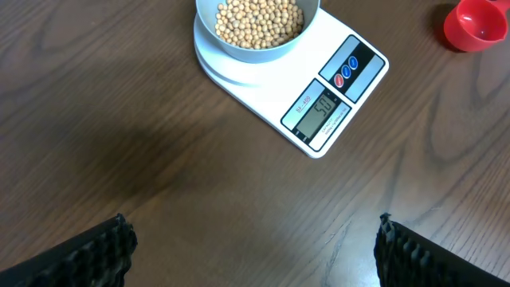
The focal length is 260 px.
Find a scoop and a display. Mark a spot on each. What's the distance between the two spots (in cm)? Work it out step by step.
Scoop: at (475, 22), depth ≈ 32.3 cm
Display: at (319, 112), depth ≈ 29.2 cm
Gap across the image ≈ 23.6 cm
Depth gap = 32.3 - 29.2 = 3.1 cm
Distance = sqrt(gap across the image^2 + depth gap^2) = sqrt(23.6^2 + 3.1^2) = 23.8 cm
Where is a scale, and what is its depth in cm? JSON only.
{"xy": [305, 90], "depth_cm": 29.4}
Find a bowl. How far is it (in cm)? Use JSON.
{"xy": [247, 55], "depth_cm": 25.3}
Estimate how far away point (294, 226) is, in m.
0.284
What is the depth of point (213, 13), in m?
0.277
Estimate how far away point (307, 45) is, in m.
0.303
